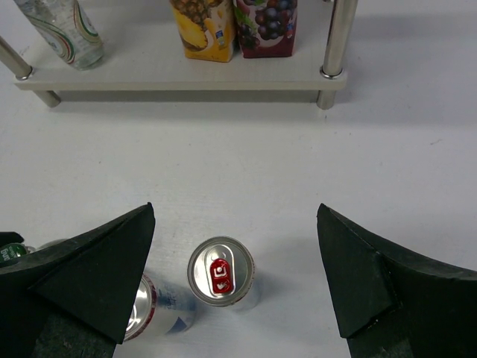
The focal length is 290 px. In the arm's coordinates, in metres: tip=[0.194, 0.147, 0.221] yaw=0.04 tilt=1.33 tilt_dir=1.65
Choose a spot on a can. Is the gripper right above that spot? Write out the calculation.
Can: at (220, 268)
Going straight down, the gripper lands at: (266, 274)
Error right in the image ≈ -0.025 m
Error up in the image ≈ -0.014 m, after correcting for the viewing angle (in raw pixels, the point is above the landing spot)
Image right, in the arm's axes = (cos(yaw), sin(yaw)) = (cos(0.04), sin(0.04)) = (0.999, 0.040)
Image up, in the arm's axes = (-sin(yaw), cos(yaw)) = (-0.040, 0.999)
Move = error right × image right + error up × image up = -0.025 × (0.999, 0.040) + (-0.014) × (-0.040, 0.999) = (-0.024, -0.015) m
Goal = tip + move = (0.194, 0.147) + (-0.024, -0.015) = (0.170, 0.132) m
Distance to move = √((-0.024)² + (-0.015)²) = 0.028 m
Lined up (within 0.02 m)? 0.028 ≥ 0.02, so no
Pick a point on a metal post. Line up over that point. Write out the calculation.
Metal post: at (333, 63)
Going straight down, the gripper lands at: (266, 274)
Error right in the image ≈ 0.096 m
Error up in the image ≈ 0.238 m
Image right, in the arm's axes = (cos(yaw), sin(yaw)) = (cos(0.04), sin(0.04)) = (0.999, 0.040)
Image up, in the arm's axes = (-sin(yaw), cos(yaw)) = (-0.040, 0.999)
Move = error right × image right + error up × image up = 0.096 × (0.999, 0.040) + 0.238 × (-0.040, 0.999) = (0.086, 0.242) m
Goal = tip + move = (0.194, 0.147) + (0.086, 0.242) = (0.280, 0.389) m
Distance to move = √(0.086² + 0.242²) = 0.257 m
Lined up before moving (within 0.02 m)? 0.257 ≥ 0.02, so no
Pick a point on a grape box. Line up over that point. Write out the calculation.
Grape box: at (265, 22)
Going straight down, the gripper lands at: (266, 274)
Error right in the image ≈ 0.015 m
Error up in the image ≈ 0.275 m
Image right, in the arm's axes = (cos(yaw), sin(yaw)) = (cos(0.04), sin(0.04)) = (0.999, 0.040)
Image up, in the arm's axes = (-sin(yaw), cos(yaw)) = (-0.040, 0.999)
Move = error right × image right + error up × image up = 0.015 × (0.999, 0.040) + 0.275 × (-0.040, 0.999) = (0.004, 0.275) m
Goal = tip + move = (0.194, 0.147) + (0.004, 0.275) = (0.198, 0.422) m
Distance to move = √(0.004² + 0.275²) = 0.275 m
Lined up before moving (within 0.02 m)? 0.275 ≥ 0.02, so no
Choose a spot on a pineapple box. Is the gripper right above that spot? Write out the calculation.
Pineapple box: at (206, 24)
Going straight down, the gripper lands at: (266, 274)
Error right in the image ≈ -0.057 m
Error up in the image ≈ 0.276 m
Image right, in the arm's axes = (cos(yaw), sin(yaw)) = (cos(0.04), sin(0.04)) = (0.999, 0.040)
Image up, in the arm's axes = (-sin(yaw), cos(yaw)) = (-0.040, 0.999)
Move = error right × image right + error up × image up = -0.057 × (0.999, 0.040) + 0.276 × (-0.040, 0.999) = (-0.068, 0.273) m
Goal = tip + move = (0.194, 0.147) + (-0.068, 0.273) = (0.126, 0.420) m
Distance to move = √((-0.068)² + 0.273²) = 0.281 m
Lined up (within 0.02 m)? 0.281 ≥ 0.02, so no
